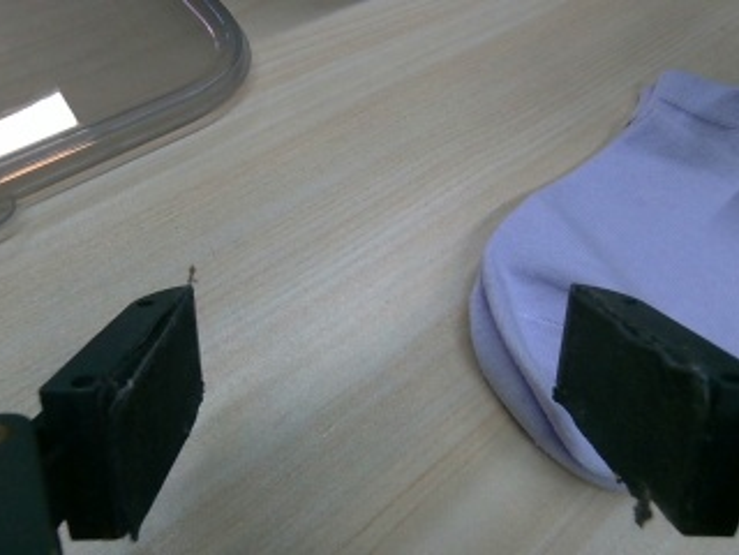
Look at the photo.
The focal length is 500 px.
the depth at the spot at pixel <659, 40> (cm)? Answer in JSON.
Answer: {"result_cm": 23.7}
Which is closer to the camera if you compare the spot at pixel <56, 364> and the spot at pixel <599, 267>? Answer in JSON.
Answer: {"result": "spot at pixel <56, 364>"}
Which of the spot at pixel <239, 28> and the spot at pixel <275, 426> is the camera farther from? Answer in JSON.
Answer: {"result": "spot at pixel <239, 28>"}
camera to the spot at pixel <474, 79> distance pls
Give it in cm. Answer in JSON.
Answer: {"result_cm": 20.1}
Camera distance of the spot at pixel <75, 126> (cm)? Answer in JSON.
Answer: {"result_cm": 15.4}
Could you work out the distance between the spot at pixel <239, 28> and the spot at pixel <474, 79> (cm)? Answer in JSON.
Answer: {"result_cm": 9.4}
